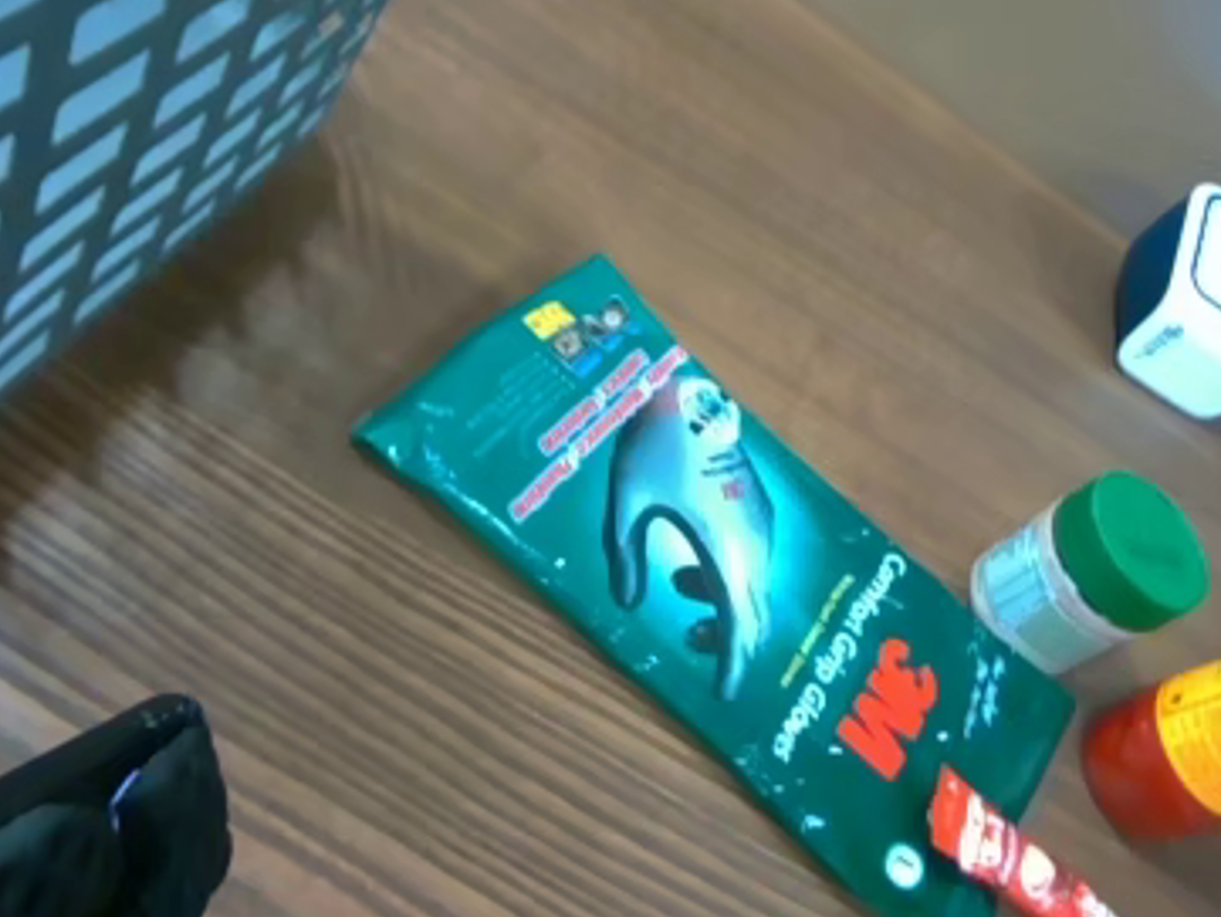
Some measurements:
[request] Which side of the image should the bottle @ 1094,576 move toward to become horizontally centred?
[reply] left
[request] in this photo, which way does the bottle @ 1094,576 have to slide to end up at the pack @ 566,431: right or left?
[reply] left
[request] Compared to the bottle @ 1094,576, is the pack @ 566,431 down or up on screen?
[reply] up
[request] Is the bottle @ 1094,576 narrow enough to go between the gripper's fingers at their full opening of 100 millimeters? Reply YES or NO.
[reply] YES
